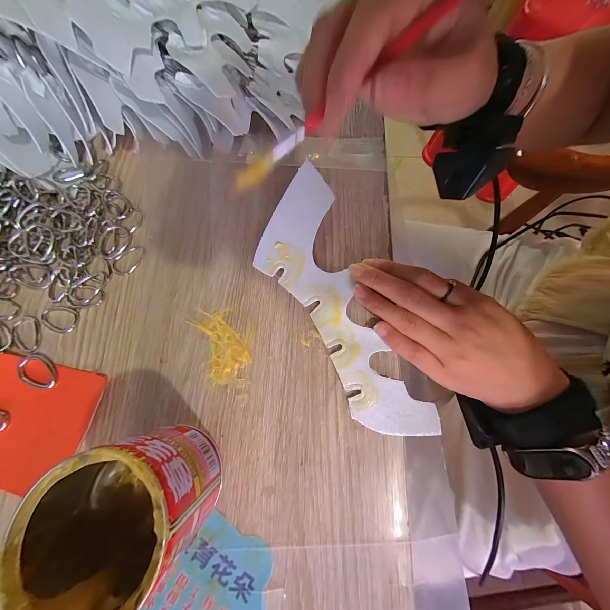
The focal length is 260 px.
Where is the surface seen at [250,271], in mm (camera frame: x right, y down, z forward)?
(-43, -27, 205)

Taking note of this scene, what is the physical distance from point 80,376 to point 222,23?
0.963 feet

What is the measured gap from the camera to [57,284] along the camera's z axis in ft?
0.660

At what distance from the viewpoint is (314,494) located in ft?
0.532

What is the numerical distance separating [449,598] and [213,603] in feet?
0.466

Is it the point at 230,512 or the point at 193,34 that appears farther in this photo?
the point at 193,34

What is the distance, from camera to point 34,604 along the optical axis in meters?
0.096

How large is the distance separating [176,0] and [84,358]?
27.3 cm

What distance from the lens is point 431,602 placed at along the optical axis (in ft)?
0.507

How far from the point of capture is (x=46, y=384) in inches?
7.14

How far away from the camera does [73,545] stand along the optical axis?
0.401ft

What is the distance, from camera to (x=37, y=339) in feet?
0.629

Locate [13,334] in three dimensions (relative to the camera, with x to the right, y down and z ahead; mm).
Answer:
(-216, 22, 191)

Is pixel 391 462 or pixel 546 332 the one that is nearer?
pixel 391 462

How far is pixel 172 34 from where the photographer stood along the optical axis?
0.621 feet

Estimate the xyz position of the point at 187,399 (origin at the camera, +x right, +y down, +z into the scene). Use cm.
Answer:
(-8.2, 6.6, 17.9)

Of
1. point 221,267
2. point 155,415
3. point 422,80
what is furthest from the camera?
point 221,267

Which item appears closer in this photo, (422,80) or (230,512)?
(422,80)

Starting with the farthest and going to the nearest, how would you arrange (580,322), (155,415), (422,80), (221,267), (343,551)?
(580,322), (221,267), (155,415), (343,551), (422,80)

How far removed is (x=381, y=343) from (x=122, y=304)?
19.9 centimetres

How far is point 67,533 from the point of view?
0.123m

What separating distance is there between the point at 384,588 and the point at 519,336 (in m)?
0.179

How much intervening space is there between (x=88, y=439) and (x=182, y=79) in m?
0.264
